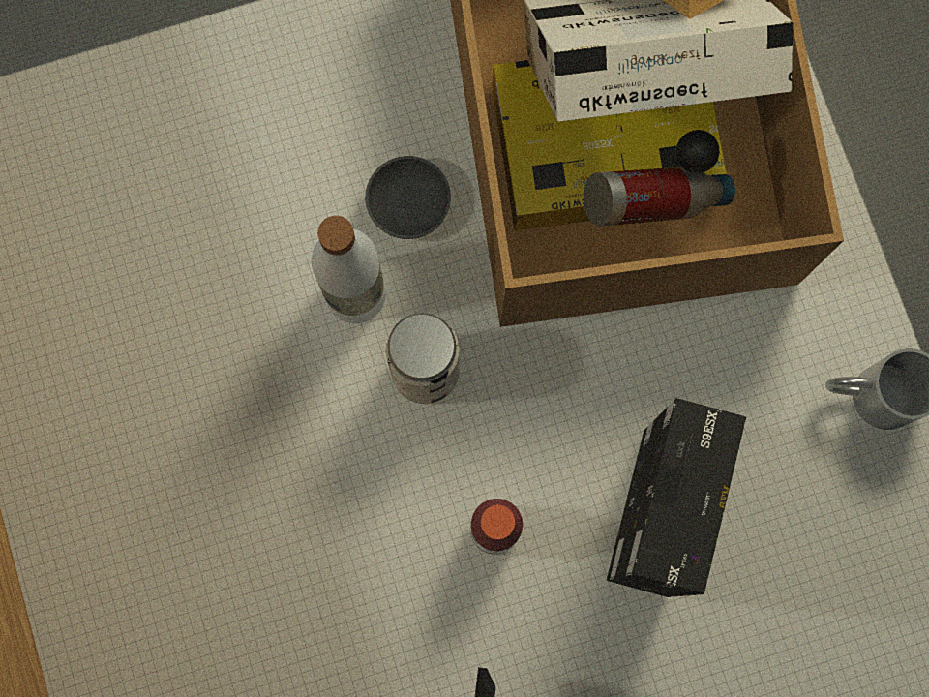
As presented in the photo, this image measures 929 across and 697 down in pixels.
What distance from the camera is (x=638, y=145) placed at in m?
1.37

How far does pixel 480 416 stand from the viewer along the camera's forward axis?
1386mm

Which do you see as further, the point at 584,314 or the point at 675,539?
the point at 584,314

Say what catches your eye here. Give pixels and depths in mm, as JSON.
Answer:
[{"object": "jar", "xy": [423, 358], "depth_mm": 1258}, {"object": "mug", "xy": [895, 388], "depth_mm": 1388}]

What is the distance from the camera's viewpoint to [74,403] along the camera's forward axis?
1387mm

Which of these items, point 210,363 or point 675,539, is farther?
point 210,363

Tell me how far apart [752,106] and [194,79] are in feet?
1.86

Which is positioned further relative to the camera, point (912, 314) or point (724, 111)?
point (912, 314)

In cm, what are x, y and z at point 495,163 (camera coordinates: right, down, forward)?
(3.2, -18.7, 143.0)

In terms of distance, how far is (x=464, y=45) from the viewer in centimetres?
132.3

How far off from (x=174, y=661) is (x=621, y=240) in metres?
0.59

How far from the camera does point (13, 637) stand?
128.5 cm

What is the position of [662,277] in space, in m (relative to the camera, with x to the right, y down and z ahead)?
(0.179, -0.064, 1.284)

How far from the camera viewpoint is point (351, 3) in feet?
4.80

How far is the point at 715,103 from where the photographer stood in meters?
1.44

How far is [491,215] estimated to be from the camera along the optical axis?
1.29 metres

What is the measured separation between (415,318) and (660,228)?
0.30 meters

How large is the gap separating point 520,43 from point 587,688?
64.6 cm
